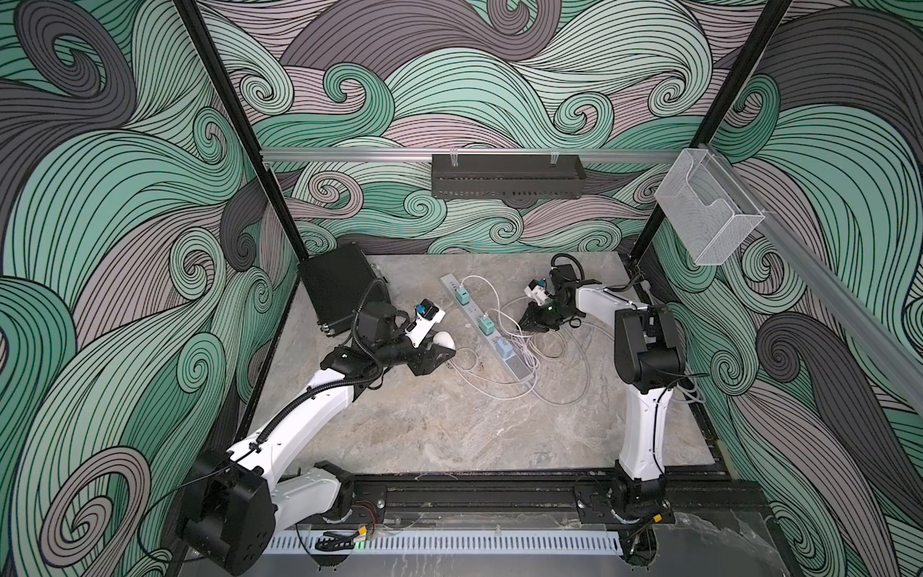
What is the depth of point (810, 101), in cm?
67.5
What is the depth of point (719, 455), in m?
0.843
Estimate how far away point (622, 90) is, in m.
0.859
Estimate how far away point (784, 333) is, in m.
0.722
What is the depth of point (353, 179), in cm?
105.3
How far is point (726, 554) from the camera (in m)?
0.695
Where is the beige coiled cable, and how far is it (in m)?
(531, 402), 0.899 m
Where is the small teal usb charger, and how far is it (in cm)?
(463, 297), 103.5 cm
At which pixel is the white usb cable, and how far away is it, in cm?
(535, 374), 91.9 cm
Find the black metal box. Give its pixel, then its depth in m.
(334, 273), 1.108 m
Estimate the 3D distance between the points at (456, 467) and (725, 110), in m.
1.078
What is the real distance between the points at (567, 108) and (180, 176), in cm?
89.9
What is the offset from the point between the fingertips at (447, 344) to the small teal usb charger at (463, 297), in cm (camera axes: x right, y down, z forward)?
4.3, -9.6, 24.9
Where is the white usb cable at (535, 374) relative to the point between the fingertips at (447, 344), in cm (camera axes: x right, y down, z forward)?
23.0, 10.1, 13.4
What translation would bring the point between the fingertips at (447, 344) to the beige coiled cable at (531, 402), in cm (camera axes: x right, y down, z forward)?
21.4, 16.9, 11.4
